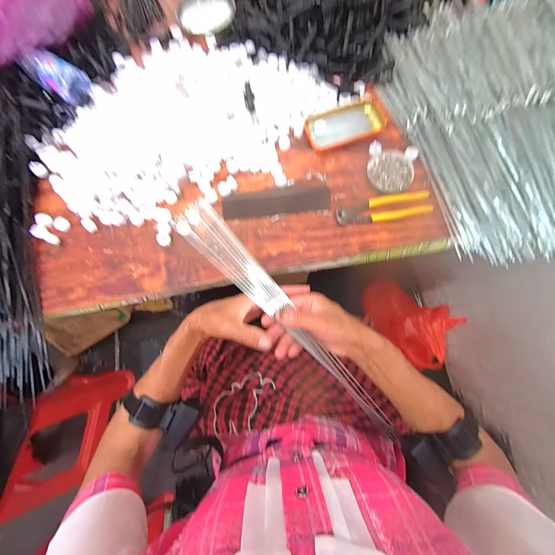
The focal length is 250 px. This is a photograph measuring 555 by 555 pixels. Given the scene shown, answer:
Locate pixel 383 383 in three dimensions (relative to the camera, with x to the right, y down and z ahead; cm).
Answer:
(14.4, 14.4, 34.2)

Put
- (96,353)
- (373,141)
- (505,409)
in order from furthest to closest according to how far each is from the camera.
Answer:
1. (96,353)
2. (505,409)
3. (373,141)

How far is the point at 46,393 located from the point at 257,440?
2.847 ft

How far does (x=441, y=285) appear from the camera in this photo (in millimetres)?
1010

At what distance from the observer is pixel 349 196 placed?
0.46 metres

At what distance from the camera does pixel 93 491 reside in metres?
0.27

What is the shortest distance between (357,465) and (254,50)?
756 mm

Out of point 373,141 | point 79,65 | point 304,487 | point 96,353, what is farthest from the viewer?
point 96,353

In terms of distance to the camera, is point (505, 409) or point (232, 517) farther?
point (505, 409)

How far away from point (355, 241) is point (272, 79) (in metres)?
0.38

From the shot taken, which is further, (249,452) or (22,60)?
(22,60)

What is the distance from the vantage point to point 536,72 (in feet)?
1.40

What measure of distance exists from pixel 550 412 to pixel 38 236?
1245 mm

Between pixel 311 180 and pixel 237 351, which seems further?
pixel 237 351

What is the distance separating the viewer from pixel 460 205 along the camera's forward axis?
0.44m

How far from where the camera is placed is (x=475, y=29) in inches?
18.27

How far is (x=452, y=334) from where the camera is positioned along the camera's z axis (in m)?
1.00

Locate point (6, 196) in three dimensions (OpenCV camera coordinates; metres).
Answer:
(-0.499, -0.149, 0.462)

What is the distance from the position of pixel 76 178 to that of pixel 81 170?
0.059ft

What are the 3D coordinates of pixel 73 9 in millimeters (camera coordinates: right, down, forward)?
(-417, -549, 513)

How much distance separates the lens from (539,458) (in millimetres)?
712

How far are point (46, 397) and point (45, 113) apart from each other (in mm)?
870

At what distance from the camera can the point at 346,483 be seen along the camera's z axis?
0.26 metres
